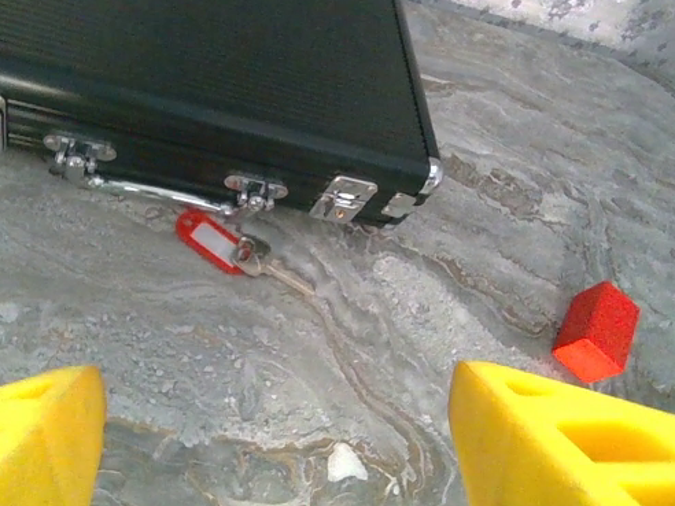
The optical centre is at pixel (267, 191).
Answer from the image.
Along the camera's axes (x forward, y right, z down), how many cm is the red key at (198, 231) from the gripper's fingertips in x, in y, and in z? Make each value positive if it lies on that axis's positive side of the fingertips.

(21.3, -4.1, -1.3)

